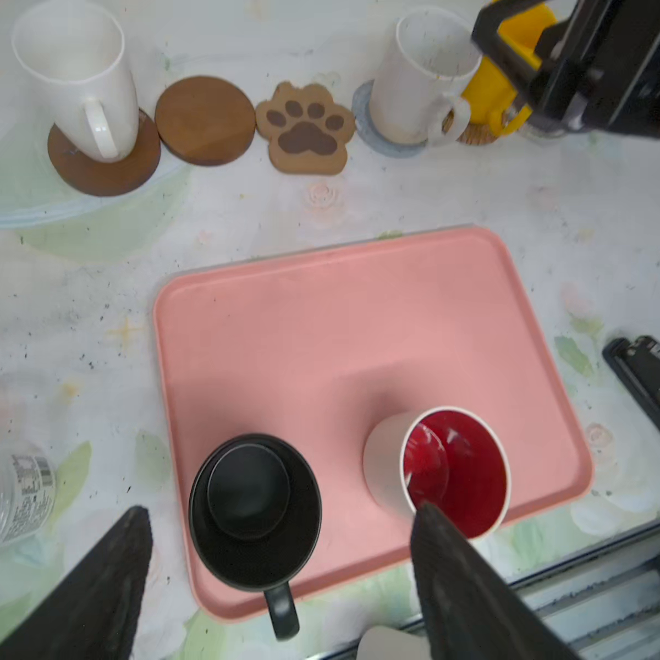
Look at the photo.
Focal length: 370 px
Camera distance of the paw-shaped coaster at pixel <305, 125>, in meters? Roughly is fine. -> 0.43 meters.
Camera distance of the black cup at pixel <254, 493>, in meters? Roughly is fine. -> 0.31 meters.
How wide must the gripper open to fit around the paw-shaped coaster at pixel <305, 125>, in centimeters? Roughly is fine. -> 12 centimeters.
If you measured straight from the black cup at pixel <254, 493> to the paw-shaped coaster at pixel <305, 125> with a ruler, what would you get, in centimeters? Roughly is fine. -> 37 centimeters.
